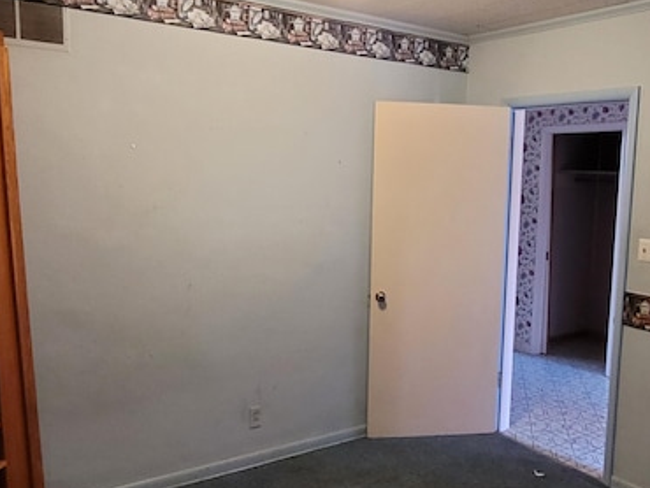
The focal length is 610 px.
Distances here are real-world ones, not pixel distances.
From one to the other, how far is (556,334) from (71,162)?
4.74 m

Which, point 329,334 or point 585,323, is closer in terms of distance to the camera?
point 329,334

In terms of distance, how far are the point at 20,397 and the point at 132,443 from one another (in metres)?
0.57

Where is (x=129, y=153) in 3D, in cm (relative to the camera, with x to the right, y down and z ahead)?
(-86, -40, 287)

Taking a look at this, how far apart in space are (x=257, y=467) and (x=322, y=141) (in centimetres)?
179

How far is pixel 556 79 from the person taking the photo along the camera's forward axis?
3.18 meters

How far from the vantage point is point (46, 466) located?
9.30 feet

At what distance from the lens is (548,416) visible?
3897mm

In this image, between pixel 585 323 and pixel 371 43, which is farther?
pixel 585 323

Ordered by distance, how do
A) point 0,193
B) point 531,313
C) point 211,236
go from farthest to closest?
1. point 531,313
2. point 211,236
3. point 0,193

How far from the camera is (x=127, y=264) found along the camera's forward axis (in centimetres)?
291

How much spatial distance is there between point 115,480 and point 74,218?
1239mm

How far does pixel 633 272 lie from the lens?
282 centimetres

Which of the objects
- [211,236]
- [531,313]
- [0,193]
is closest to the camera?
[0,193]

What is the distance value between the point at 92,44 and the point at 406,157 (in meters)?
1.64

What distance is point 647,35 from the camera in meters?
2.71

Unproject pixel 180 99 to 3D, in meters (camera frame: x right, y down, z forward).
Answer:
(-0.66, -0.67, 2.95)

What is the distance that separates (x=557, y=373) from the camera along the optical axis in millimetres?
4841

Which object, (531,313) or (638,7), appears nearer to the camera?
(638,7)

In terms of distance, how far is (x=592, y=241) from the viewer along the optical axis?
598cm

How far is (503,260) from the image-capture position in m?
3.58

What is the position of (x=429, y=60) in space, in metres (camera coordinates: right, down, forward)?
(0.64, -1.11, 3.65)

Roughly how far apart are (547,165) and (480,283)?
7.66 feet
